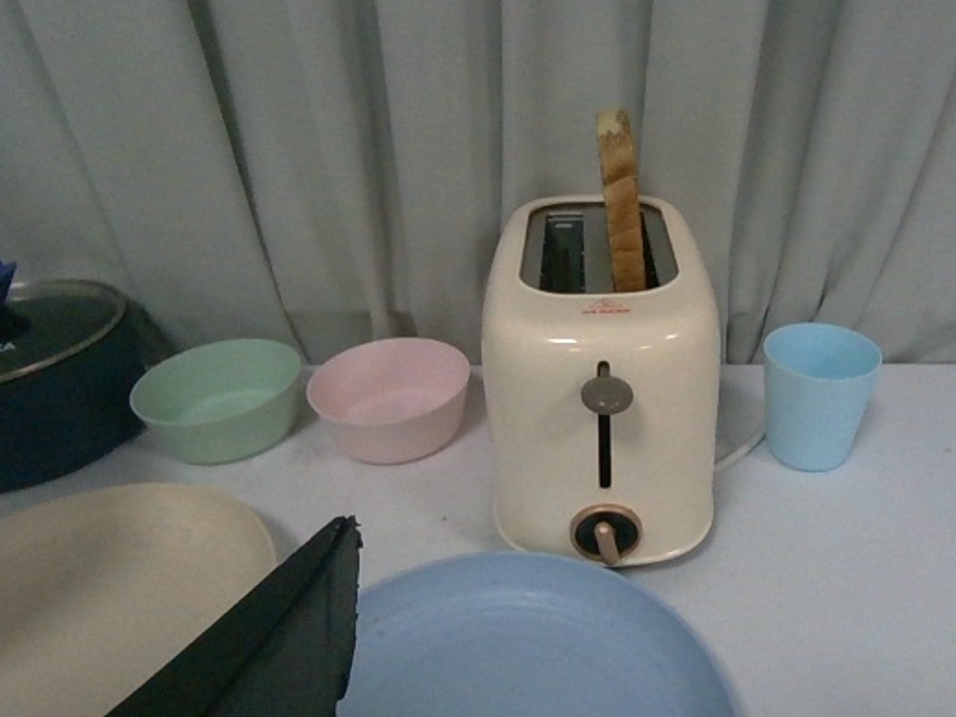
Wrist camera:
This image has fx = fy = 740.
**Question:** How far are the pincers' tips from the light blue plate located at [534, 673]?
**Answer:** 11.9 inches

**Question:** Tell me the along-axis distance from the gripper's tips to the toaster located at [604, 377].
**Answer:** 8.7 inches

